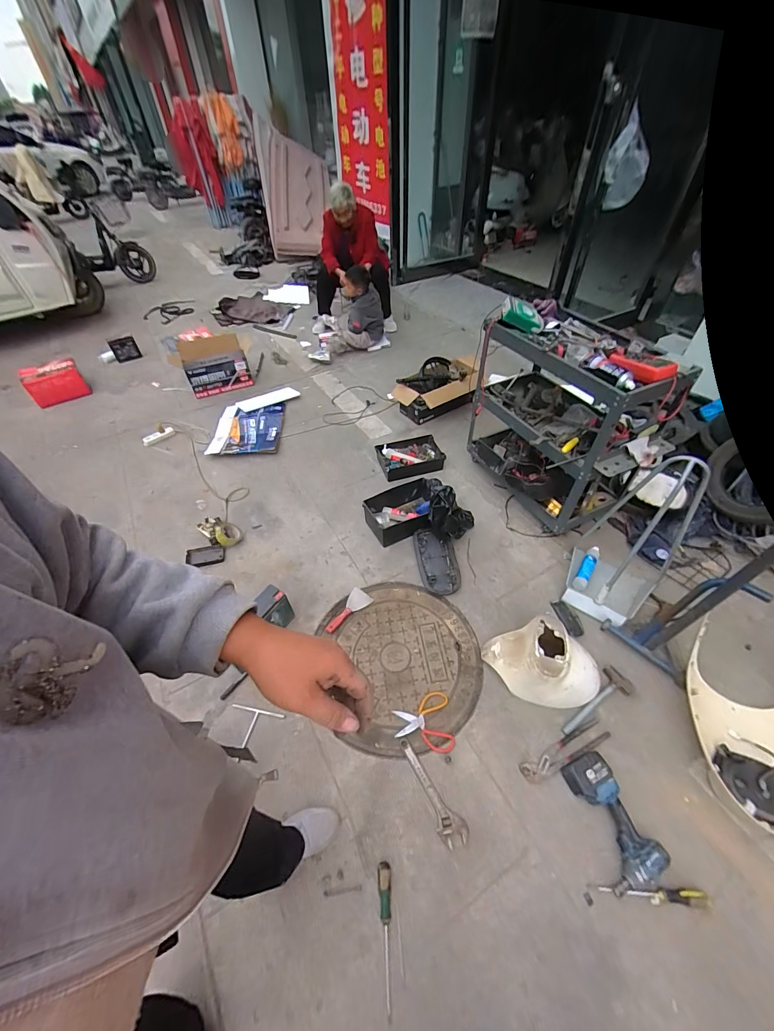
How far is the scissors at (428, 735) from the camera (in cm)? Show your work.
Opposite edges: (438, 691), (439, 754)
Real size across the line of sight ≈ 19.7 cm
Size in pixels = sqrt((439 - 438)^2 + (754 - 691)^2) = 63 px
Focal length ≈ 380 px
Depth = focal length * real size / size in pixels = 380 * 19.7 / 63 = 118.8 cm
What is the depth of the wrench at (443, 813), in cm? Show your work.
Opposite edges: (406, 740), (458, 844)
Real size across the line of sight ≈ 32.6 cm
Size in pixels = sqrt((458 - 406)^2 + (844 - 740)^2) = 116 px
Depth = focal length * real size / size in pixels = 380 * 32.6 / 116 = 106.8 cm
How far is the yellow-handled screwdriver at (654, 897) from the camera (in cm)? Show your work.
Opposite edges: (584, 894), (708, 897)
Real size across the line of sight ≈ 30.3 cm
Size in pixels = sqrt((708 - 584)^2 + (897 - 894)^2) = 124 px
Depth = focal length * real size / size in pixels = 380 * 30.3 / 124 = 92.9 cm
